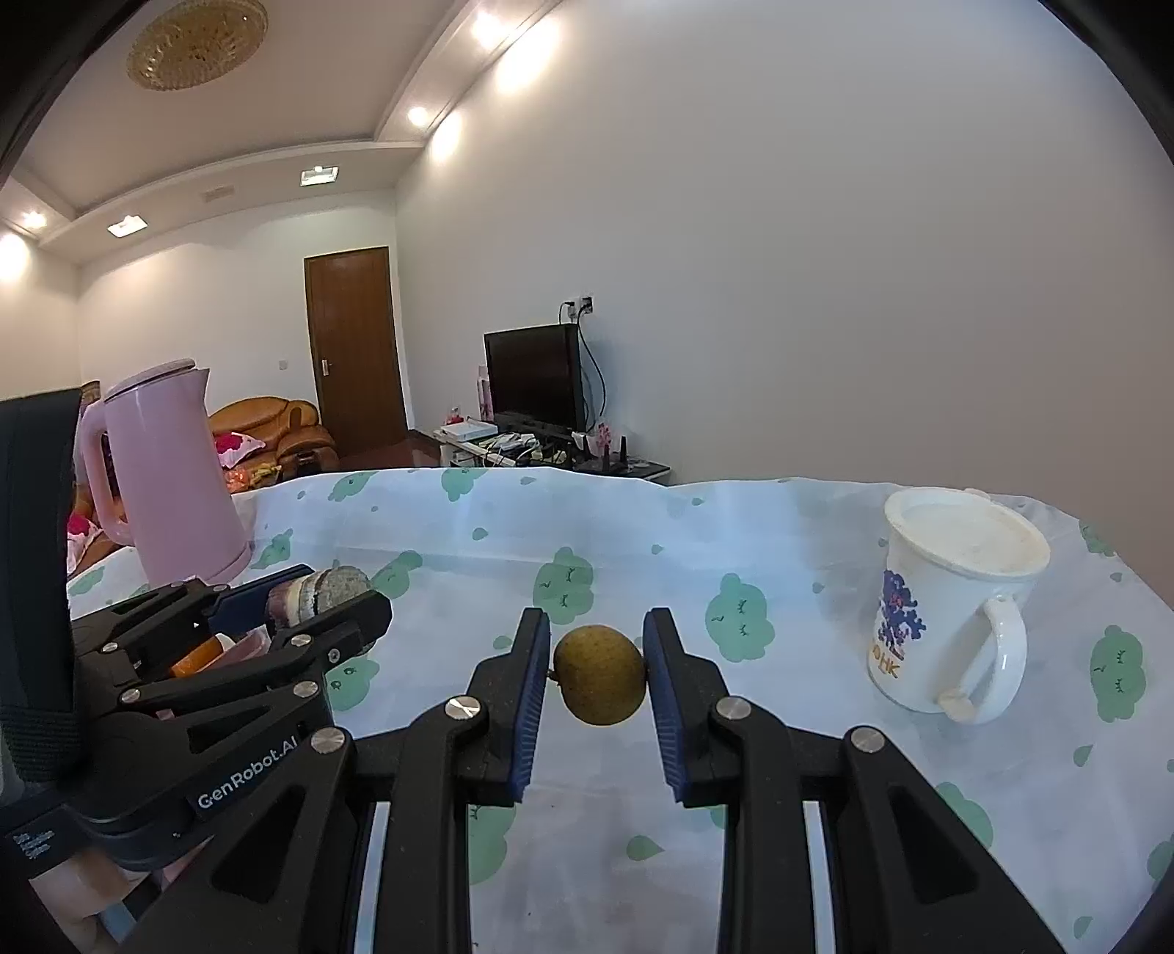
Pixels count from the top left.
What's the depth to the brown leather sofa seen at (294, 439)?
approx. 294.8 centimeters
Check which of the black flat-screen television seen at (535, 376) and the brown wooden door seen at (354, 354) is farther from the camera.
the brown wooden door
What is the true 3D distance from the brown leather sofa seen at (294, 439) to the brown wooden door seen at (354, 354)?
approx. 121.3 centimeters
